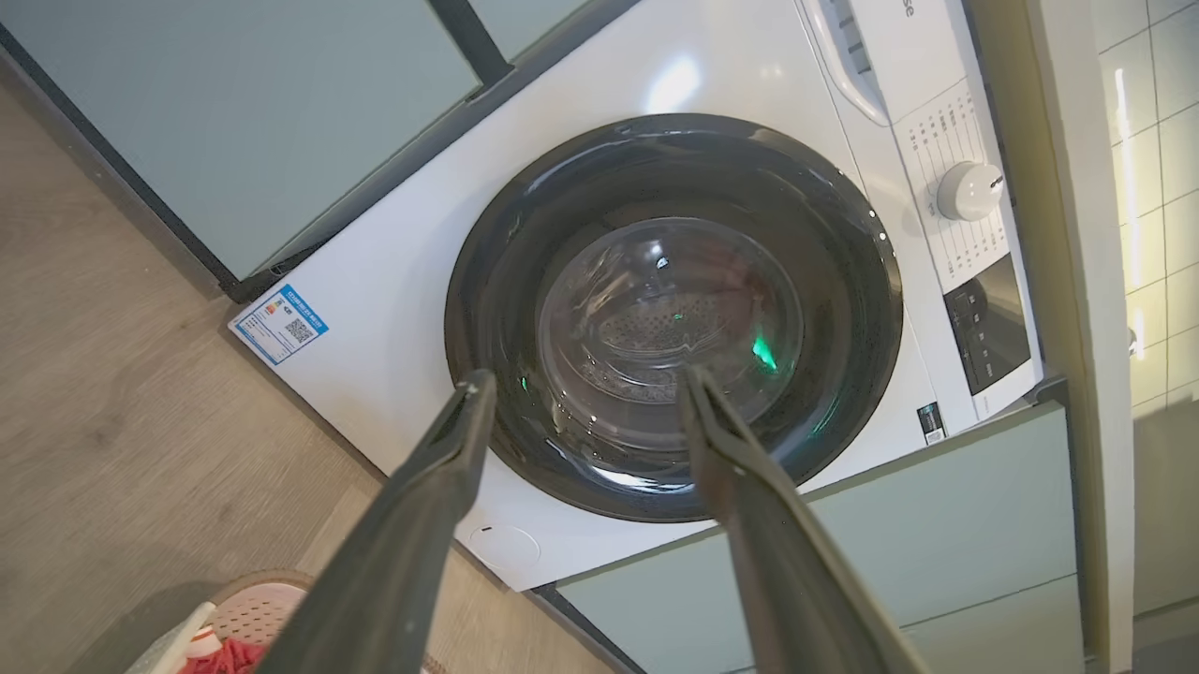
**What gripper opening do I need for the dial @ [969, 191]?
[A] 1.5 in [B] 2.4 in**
B

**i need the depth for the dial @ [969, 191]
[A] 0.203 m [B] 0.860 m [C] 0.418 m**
C

